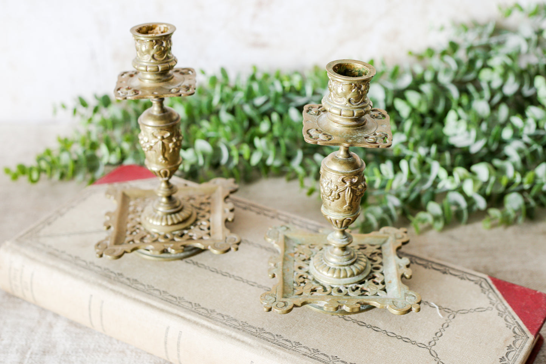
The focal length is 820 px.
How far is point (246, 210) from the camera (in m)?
0.659
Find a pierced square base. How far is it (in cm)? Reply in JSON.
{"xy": [339, 295], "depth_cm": 53.8}
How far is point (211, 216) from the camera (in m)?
0.628
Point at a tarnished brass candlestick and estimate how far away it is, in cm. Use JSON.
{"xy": [342, 197], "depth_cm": 52.3}
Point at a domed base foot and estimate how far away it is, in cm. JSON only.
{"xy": [167, 219], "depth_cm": 60.8}
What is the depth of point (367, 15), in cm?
79.6
